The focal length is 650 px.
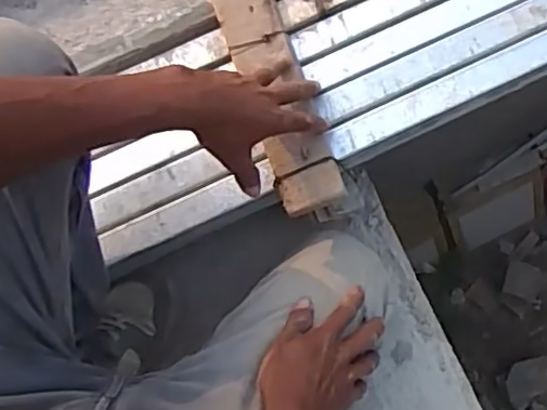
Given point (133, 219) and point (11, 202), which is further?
point (133, 219)

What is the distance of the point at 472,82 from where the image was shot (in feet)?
2.250

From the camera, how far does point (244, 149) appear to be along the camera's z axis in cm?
61.0

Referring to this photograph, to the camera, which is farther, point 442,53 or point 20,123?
point 442,53

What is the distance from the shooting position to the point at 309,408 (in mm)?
576

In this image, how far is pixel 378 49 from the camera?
72.3cm

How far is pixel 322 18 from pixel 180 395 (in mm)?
418

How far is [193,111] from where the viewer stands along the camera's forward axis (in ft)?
1.828

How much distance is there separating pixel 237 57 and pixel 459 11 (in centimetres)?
25.4

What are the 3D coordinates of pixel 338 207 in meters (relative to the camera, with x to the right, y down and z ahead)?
(0.078, 0.002, 0.774)

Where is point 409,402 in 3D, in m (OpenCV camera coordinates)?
(0.169, 0.243, 0.803)

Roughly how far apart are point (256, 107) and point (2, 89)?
0.210 meters

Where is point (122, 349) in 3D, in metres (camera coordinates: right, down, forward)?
(-0.160, 0.160, 0.805)

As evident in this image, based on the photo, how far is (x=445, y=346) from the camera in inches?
31.30

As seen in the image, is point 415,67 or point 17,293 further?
point 415,67

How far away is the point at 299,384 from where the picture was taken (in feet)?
1.963

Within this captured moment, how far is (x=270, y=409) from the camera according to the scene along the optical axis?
0.585 m

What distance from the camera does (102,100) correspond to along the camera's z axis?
502 mm

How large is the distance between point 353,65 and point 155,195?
0.257 metres

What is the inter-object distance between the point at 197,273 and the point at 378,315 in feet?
0.836

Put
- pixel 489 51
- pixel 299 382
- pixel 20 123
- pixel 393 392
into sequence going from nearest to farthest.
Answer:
1. pixel 20 123
2. pixel 299 382
3. pixel 489 51
4. pixel 393 392

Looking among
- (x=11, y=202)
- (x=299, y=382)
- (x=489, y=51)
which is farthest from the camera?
(x=489, y=51)

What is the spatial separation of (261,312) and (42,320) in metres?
0.203
